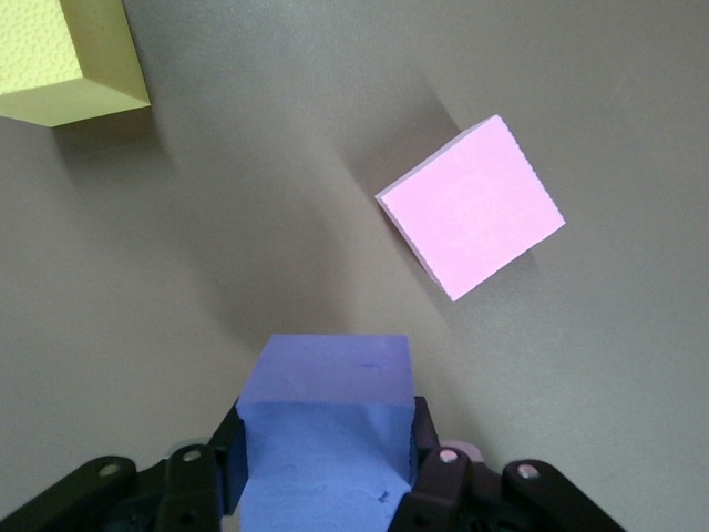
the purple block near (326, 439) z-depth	13.6 centimetres
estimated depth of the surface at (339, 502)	14.0 centimetres
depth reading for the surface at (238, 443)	13.3 centimetres
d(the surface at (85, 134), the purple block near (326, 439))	22.5 centimetres
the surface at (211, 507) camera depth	8.8 centimetres
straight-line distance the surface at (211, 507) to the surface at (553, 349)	23.6 centimetres
